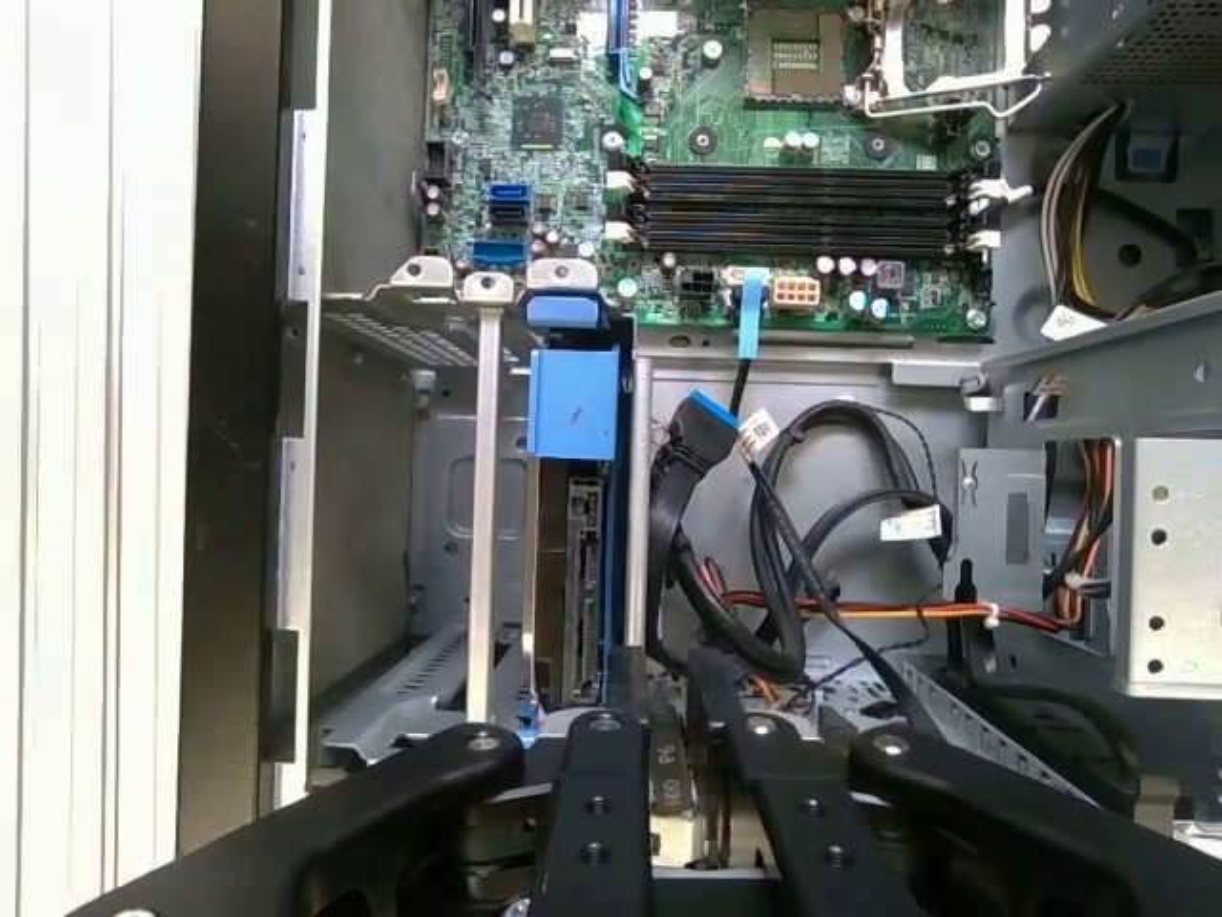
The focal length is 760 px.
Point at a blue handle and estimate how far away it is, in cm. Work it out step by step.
Location: (575, 402)
Opposite edges: (572, 352), (572, 459)
Size in pixels = 459 - 352 = 107 px
Real size: about 2.6 cm
Depth = focal length * real size / size in pixels = 760 * 2.6 / 107 = 18.5 cm
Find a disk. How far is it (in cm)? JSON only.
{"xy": [575, 575], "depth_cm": 19.0}
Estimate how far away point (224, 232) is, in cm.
17.1
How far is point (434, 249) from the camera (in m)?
0.326
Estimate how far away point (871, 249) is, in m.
0.317
